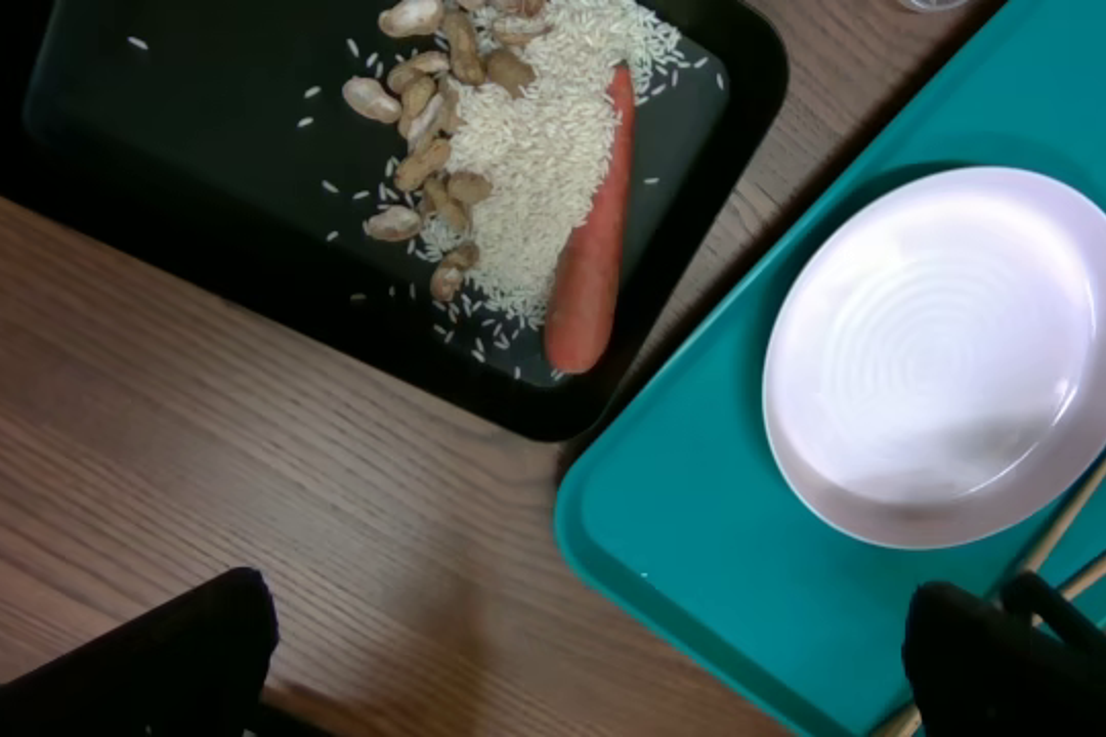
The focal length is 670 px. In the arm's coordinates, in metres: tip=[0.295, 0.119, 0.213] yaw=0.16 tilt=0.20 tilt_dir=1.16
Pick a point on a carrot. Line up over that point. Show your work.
Carrot: pixel (582, 304)
Where the gripper would land: (537, 310)
Gap right in the picture: about 0.018 m
Gap up in the picture: about 0.007 m
Picture right, in the arm's axes = (cos(yaw), sin(yaw)) = (cos(0.16), sin(0.16)) = (0.987, 0.159)
Picture up, in the arm's axes = (-sin(yaw), cos(yaw)) = (-0.159, 0.987)
Move = gap right * picture right + gap up * picture up = 0.018 * (0.987, 0.159) + 0.007 * (-0.159, 0.987) = (0.017, 0.010) m
New position = tip + move = (0.295, 0.119) + (0.017, 0.010) = (0.312, 0.129) m
Distance to move = sqrt(0.017^2 + 0.010^2) = 0.01972 m
Lined up already (within 0.02 m)? 0.01972 < 0.02, so yes
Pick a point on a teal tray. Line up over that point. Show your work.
Teal tray: pixel (1088, 93)
Where the gripper would land: (537, 310)
Gap right in the picture: about 0.248 m
Gap up in the picture: about 0.098 m
Picture right, in the arm's axes = (cos(yaw), sin(yaw)) = (cos(0.16), sin(0.16)) = (0.987, 0.159)
Picture up, in the arm's axes = (-sin(yaw), cos(yaw)) = (-0.159, 0.987)
Move = gap right * picture right + gap up * picture up = 0.248 * (0.987, 0.159) + 0.098 * (-0.159, 0.987) = (0.229, 0.136) m
New position = tip + move = (0.295, 0.119) + (0.229, 0.136) = (0.524, 0.255) m
Distance to move = sqrt(0.229^2 + 0.136^2) = 0.266 m
Lined up already (within 0.02 m)? 0.266 >= 0.02, so no
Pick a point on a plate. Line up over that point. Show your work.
Plate: pixel (955, 349)
Where the gripper would land: (537, 310)
Gap right in the picture: about 0.204 m
Gap up in the picture: about -0.021 m
Picture right, in the arm's axes = (cos(yaw), sin(yaw)) = (cos(0.16), sin(0.16)) = (0.987, 0.159)
Picture up, in the arm's axes = (-sin(yaw), cos(yaw)) = (-0.159, 0.987)
Move = gap right * picture right + gap up * picture up = 0.204 * (0.987, 0.159) + (-0.021) * (-0.159, 0.987) = (0.205, 0.012) m
New position = tip + move = (0.295, 0.119) + (0.205, 0.012) = (0.500, 0.131) m
Distance to move = sqrt(0.205^2 + 0.012^2) = 0.205 m
Lined up already (within 0.02 m)? 0.205 >= 0.02, so no
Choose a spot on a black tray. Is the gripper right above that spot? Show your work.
Black tray: pixel (142, 142)
Where the gripper would land: (537, 310)
Gap right in the picture: about -0.159 m
Gap up in the picture: about 0.070 m
Picture right, in the arm's axes = (cos(yaw), sin(yaw)) = (cos(0.16), sin(0.16)) = (0.987, 0.159)
Picture up, in the arm's axes = (-sin(yaw), cos(yaw)) = (-0.159, 0.987)
Move = gap right * picture right + gap up * picture up = -0.159 * (0.987, 0.159) + 0.070 * (-0.159, 0.987) = (-0.168, 0.044) m
New position = tip + move = (0.295, 0.119) + (-0.168, 0.044) = (0.127, 0.163) m
Distance to move = sqrt((-0.168)^2 + 0.044^2) = 0.174 m
Lined up (within 0.02 m)? 0.174 >= 0.02, so no
